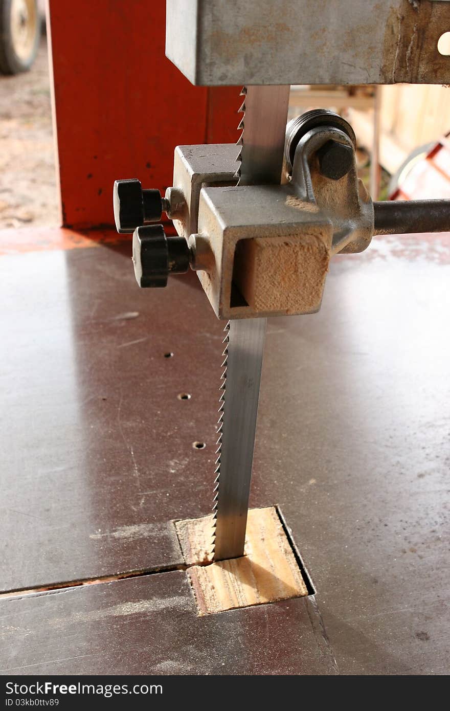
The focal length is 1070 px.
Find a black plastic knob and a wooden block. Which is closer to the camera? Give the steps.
Black plastic knob: at (158, 256), depth ≈ 66.2 cm
Wooden block: at (245, 571), depth ≈ 83.5 cm
Compare the depths: 66.2 < 83.5
Closer: black plastic knob
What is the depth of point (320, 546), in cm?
86.2
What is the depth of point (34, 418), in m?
0.99
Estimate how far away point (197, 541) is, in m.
0.86
